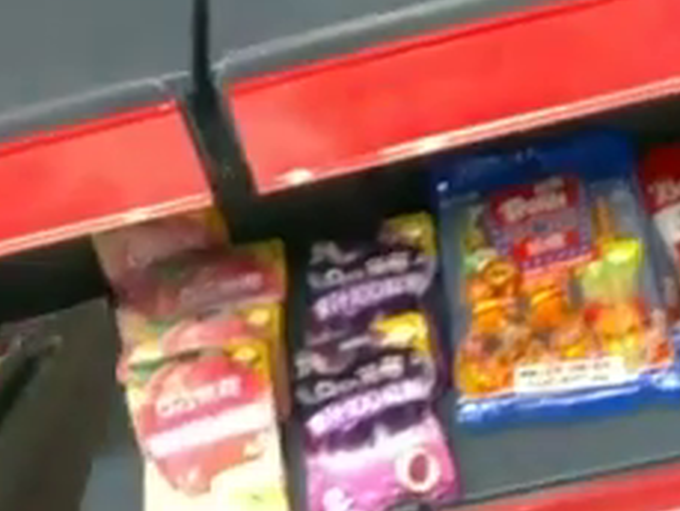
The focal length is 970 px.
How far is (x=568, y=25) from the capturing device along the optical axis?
337 mm

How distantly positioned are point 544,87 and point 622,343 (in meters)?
0.369

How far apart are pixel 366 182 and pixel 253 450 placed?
0.242 meters

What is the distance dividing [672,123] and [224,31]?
1.740 ft

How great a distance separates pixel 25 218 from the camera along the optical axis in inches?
15.15

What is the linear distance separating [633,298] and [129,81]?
0.444 meters

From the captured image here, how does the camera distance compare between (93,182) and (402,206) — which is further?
(402,206)

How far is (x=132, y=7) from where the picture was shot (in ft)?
1.294

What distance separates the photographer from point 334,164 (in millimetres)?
359

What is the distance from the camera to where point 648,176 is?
2.557 ft

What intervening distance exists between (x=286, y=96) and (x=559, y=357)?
0.388 m

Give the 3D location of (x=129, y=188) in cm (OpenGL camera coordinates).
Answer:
(-7.7, 2.3, -37.5)

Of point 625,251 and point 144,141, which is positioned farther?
point 625,251

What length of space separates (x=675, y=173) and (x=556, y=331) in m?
0.186

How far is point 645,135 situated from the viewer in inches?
31.53

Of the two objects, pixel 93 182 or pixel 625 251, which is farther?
pixel 625 251

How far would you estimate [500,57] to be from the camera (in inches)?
13.48

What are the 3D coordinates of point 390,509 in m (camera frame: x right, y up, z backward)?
(0.035, -0.178, -0.664)

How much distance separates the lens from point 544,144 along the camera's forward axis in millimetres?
790

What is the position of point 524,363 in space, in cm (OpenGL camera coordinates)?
(13.0, -7.8, -68.0)

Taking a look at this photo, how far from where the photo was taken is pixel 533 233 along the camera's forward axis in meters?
0.743
